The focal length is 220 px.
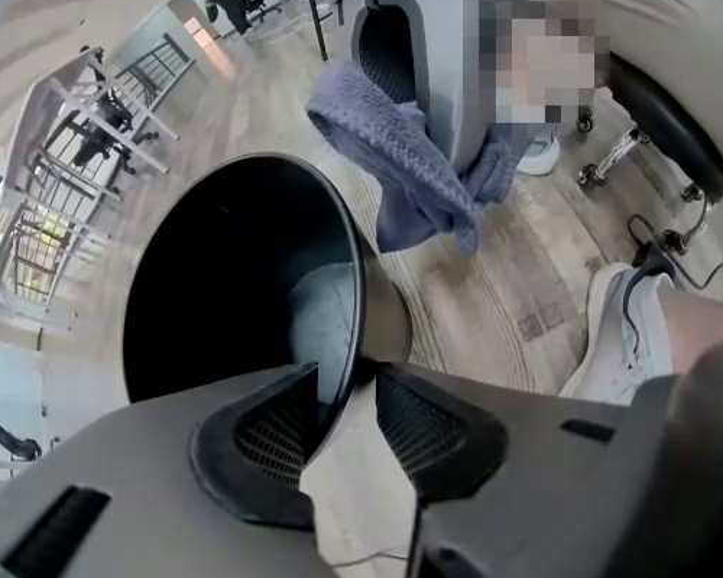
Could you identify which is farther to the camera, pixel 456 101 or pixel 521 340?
pixel 521 340

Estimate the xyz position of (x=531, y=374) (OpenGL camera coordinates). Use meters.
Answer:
(0.230, -0.122, -0.254)

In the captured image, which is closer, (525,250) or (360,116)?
(360,116)

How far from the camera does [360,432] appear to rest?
0.992 feet

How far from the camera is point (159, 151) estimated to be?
92.4 cm

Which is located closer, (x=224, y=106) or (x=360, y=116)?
(x=360, y=116)

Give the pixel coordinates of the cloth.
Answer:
(409, 171)

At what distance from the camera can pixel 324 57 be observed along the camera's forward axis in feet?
1.935

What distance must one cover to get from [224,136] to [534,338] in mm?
1100

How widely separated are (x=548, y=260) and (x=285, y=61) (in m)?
1.376

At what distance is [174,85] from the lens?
169.3 cm

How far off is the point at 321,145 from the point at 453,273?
1.417 feet

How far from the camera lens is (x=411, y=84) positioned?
0.090m

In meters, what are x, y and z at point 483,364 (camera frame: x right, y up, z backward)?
(0.166, -0.106, -0.277)

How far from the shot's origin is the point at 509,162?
0.280 feet

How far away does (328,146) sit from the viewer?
45.2 cm

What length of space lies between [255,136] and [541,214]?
806 mm

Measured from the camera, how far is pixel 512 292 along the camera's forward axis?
28.5 cm
